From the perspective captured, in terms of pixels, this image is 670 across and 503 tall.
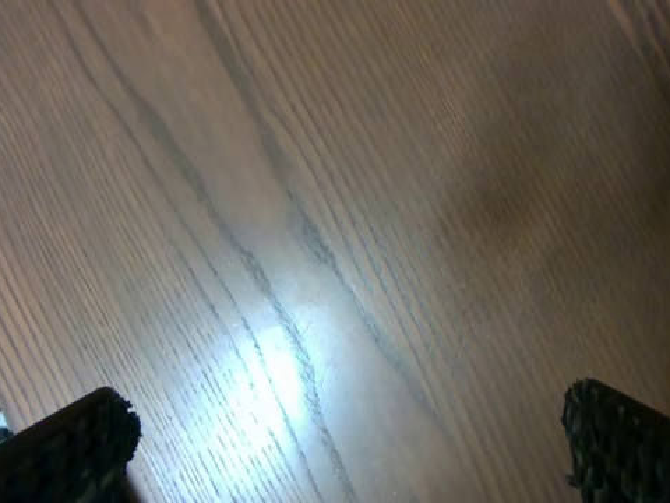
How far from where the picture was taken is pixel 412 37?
0.810 feet

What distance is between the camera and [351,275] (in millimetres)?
259

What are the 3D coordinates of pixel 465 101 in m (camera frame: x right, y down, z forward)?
(0.070, -0.081, 0.242)

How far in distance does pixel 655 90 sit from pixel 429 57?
0.12m

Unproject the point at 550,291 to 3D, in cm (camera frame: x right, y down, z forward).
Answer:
(11.4, 2.1, 23.7)

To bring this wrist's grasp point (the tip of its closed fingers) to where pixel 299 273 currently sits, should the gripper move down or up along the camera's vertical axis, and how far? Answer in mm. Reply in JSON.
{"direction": "up", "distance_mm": 21}

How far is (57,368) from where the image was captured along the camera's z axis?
0.30 meters

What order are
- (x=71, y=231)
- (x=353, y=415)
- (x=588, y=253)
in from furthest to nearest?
(x=71, y=231)
(x=353, y=415)
(x=588, y=253)

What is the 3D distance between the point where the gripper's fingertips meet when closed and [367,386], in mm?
171

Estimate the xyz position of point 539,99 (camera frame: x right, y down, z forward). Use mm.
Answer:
(107, -79, 234)

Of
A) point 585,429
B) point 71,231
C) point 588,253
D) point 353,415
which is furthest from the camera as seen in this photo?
point 71,231

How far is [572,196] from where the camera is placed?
9.16 inches

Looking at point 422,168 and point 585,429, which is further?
point 422,168

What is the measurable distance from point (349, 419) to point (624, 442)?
204mm

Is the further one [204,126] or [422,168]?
[204,126]

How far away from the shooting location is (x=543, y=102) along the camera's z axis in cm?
23.4

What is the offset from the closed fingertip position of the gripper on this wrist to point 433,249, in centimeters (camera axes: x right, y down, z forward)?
(5.3, -3.5, 15.4)

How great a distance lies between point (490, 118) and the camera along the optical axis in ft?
0.79

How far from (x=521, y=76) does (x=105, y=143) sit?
0.25m

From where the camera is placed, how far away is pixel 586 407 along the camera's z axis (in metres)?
0.09

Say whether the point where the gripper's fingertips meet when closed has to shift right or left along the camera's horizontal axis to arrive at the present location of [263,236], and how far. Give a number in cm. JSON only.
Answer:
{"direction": "left", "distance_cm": 4.4}

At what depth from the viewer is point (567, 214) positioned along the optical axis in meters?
0.23

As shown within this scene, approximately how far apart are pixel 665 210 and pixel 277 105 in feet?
0.70

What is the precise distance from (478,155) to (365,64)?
0.265 ft

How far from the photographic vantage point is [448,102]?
0.24 metres

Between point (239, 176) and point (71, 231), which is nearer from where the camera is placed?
point (239, 176)

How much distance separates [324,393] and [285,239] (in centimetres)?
9.3
